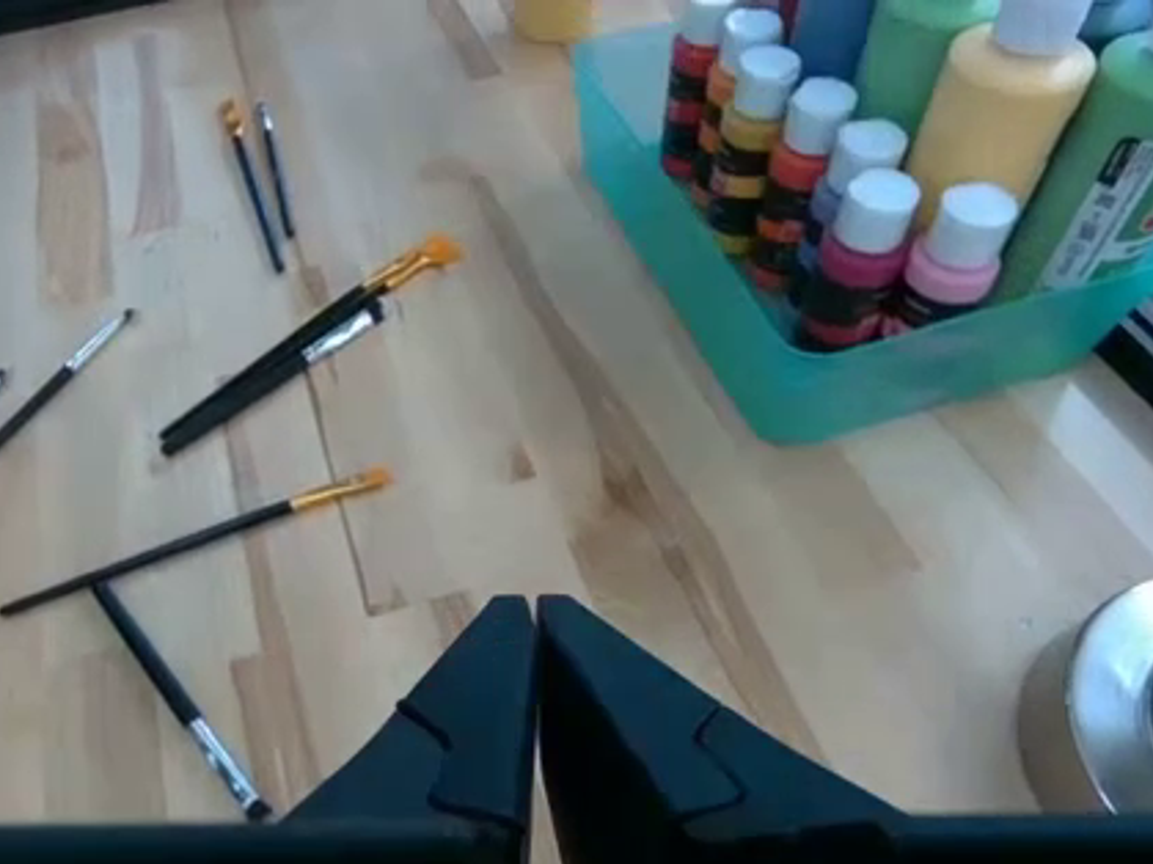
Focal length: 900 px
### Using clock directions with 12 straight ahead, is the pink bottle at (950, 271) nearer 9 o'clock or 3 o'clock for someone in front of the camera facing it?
9 o'clock.

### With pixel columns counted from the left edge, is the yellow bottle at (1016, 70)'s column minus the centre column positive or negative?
Positive.

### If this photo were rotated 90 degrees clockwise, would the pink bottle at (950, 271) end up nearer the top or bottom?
Bottom.

